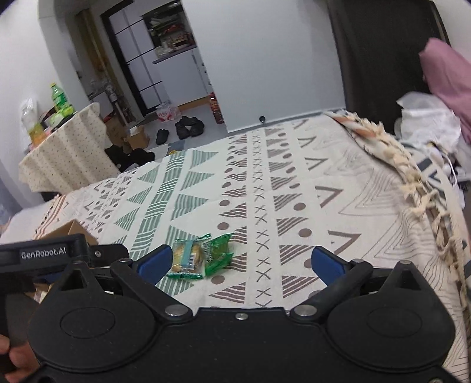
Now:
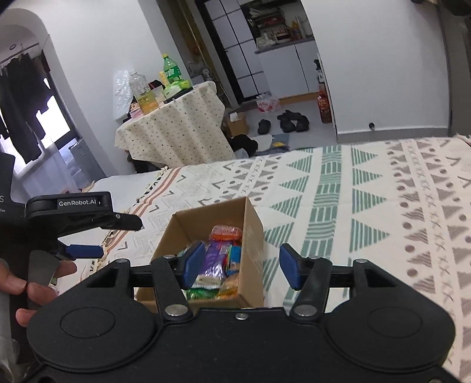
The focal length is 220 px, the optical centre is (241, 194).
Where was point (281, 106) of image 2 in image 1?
[181, 113]
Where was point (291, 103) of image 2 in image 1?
[191, 108]
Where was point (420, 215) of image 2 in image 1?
[241, 212]
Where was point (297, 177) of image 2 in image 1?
[143, 190]
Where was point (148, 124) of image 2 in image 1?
[38, 156]
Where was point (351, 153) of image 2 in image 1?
[192, 155]
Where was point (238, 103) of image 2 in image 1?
[142, 115]
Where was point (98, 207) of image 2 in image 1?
moved
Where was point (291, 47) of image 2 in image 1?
[187, 53]
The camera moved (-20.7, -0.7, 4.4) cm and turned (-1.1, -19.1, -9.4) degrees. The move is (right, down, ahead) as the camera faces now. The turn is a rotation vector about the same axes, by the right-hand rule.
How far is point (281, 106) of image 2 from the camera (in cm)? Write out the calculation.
Same point in image 1: (181, 113)
Lens distortion: too large to triangulate
Estimated depth ≈ 252.6 cm
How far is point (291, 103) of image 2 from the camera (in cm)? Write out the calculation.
Same point in image 1: (191, 108)
Lens distortion: too large to triangulate
Estimated depth ≈ 253.1 cm
